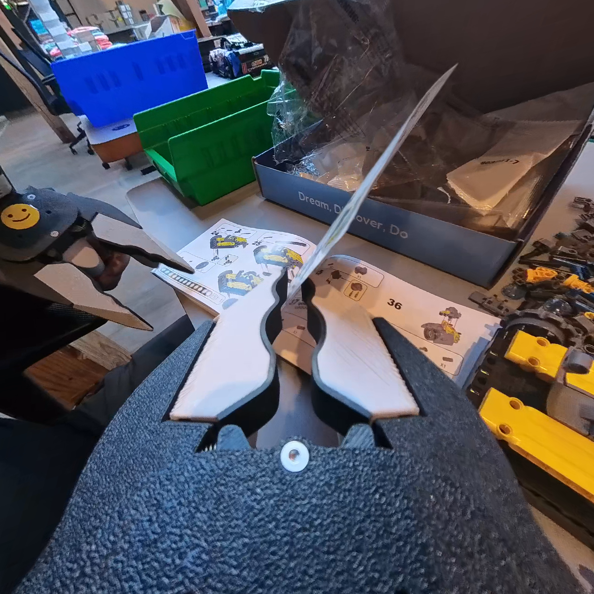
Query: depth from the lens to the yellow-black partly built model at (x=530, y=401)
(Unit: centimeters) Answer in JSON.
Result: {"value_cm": 14.1}
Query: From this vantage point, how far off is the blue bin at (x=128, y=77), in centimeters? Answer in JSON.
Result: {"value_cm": 50.4}
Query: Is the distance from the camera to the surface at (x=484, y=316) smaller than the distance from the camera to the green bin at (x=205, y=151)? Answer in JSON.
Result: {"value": true}
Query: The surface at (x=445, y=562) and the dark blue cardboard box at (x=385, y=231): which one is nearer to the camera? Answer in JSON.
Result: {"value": "surface at (x=445, y=562)"}
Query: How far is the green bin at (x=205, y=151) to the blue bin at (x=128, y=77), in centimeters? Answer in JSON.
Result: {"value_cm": 35.0}
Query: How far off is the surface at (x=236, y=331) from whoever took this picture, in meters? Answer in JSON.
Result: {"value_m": 0.090}
